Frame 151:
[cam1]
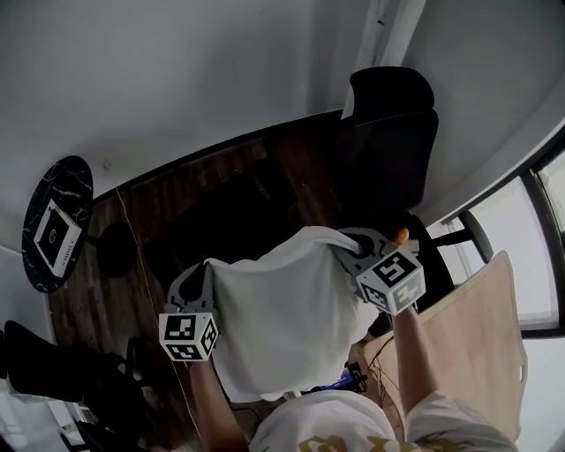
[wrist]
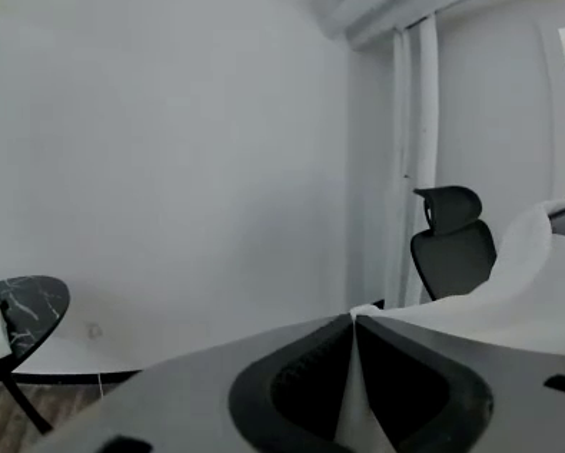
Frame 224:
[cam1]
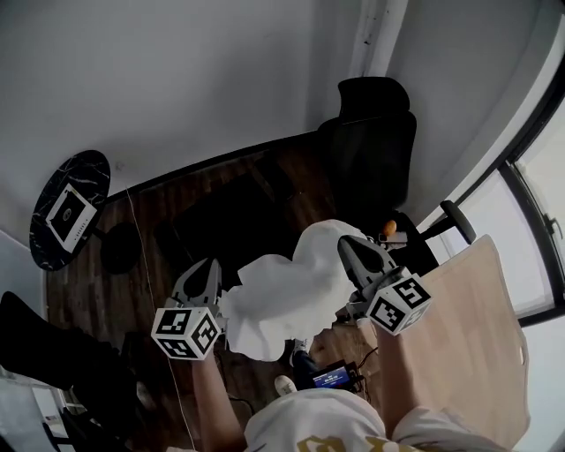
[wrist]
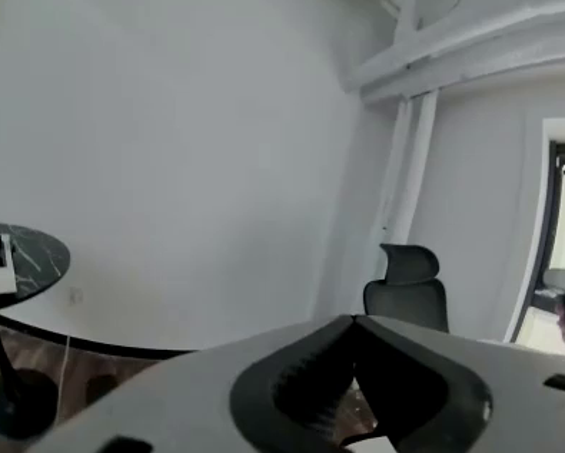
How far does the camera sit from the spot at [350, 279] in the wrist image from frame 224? 65.8 in
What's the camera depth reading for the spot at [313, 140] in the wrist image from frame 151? 46.9 in
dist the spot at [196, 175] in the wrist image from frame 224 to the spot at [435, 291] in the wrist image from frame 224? 52.9 in
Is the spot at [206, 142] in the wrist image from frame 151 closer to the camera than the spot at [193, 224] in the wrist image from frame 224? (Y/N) Y
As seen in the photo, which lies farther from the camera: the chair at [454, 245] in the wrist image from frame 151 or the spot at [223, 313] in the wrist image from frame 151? the spot at [223, 313] in the wrist image from frame 151
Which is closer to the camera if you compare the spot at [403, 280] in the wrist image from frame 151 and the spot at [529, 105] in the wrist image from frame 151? the spot at [529, 105] in the wrist image from frame 151
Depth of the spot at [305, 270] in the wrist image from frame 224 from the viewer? 59.6 in
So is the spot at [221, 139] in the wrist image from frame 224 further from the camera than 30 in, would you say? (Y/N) Y
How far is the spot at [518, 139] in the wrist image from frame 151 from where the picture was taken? 20.7 in
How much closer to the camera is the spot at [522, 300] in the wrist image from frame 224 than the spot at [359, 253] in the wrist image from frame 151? 33.5 in
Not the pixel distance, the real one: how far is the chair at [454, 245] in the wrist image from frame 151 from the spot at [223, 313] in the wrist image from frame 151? 46.6 in
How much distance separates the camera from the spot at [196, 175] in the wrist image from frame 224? 46.4 in
